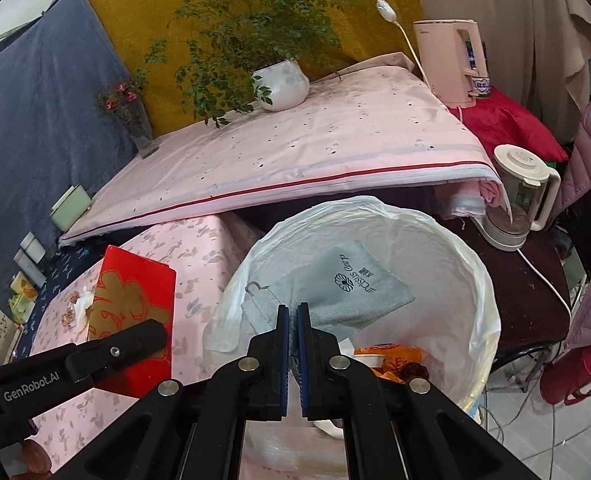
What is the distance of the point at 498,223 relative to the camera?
0.454 metres

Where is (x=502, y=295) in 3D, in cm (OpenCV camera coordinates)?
(42.6, 10.8, 39.6)

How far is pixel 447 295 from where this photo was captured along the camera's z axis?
9.07 inches

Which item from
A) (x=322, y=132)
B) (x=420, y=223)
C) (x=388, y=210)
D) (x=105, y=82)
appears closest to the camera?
(x=420, y=223)

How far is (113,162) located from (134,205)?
0.835 meters

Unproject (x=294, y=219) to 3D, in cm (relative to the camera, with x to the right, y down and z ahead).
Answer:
(-0.1, -2.2, 27.9)

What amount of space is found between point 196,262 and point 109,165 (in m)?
1.123

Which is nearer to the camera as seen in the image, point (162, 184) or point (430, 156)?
point (430, 156)

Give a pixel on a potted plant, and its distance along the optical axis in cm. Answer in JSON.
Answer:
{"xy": [283, 82], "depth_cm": 59.4}

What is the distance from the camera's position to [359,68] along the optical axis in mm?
720

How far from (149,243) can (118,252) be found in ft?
1.109

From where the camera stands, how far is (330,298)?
0.133 metres

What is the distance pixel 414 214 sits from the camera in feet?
0.774

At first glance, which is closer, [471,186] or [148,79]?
[471,186]

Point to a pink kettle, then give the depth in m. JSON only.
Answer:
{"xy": [450, 62], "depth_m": 0.432}

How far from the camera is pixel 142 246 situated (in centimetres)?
43.6

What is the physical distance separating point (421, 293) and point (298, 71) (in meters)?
0.635

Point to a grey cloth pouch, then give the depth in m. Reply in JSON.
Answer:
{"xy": [354, 286], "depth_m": 0.137}

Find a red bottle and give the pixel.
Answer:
(574, 369)

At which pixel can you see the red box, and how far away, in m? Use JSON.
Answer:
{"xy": [134, 295], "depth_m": 0.132}

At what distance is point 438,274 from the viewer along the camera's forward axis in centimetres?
23.6

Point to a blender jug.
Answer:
(516, 195)

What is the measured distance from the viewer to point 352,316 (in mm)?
125
